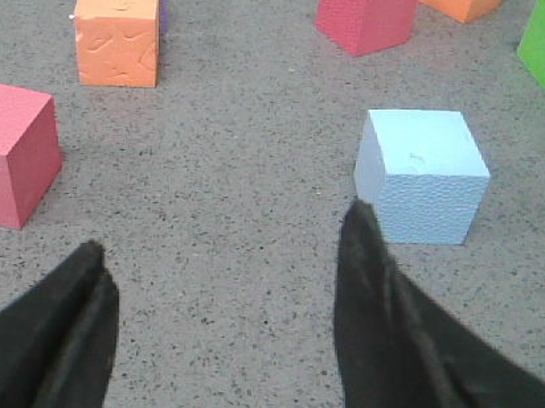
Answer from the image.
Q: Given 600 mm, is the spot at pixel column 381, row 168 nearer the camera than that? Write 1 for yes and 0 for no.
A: 1
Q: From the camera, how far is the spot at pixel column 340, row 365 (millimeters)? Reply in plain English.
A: The spot at pixel column 340, row 365 has a depth from the camera of 121 mm.
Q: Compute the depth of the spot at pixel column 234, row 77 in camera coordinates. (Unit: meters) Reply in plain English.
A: The spot at pixel column 234, row 77 lies at roughly 0.52 m from the camera.
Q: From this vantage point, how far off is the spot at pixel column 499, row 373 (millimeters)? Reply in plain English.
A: From the lens, the spot at pixel column 499, row 373 is about 81 mm away.
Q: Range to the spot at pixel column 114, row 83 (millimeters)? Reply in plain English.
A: Seen from the camera, the spot at pixel column 114, row 83 lies at a depth of 497 mm.
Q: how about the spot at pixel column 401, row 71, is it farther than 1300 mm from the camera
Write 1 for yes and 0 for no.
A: 0
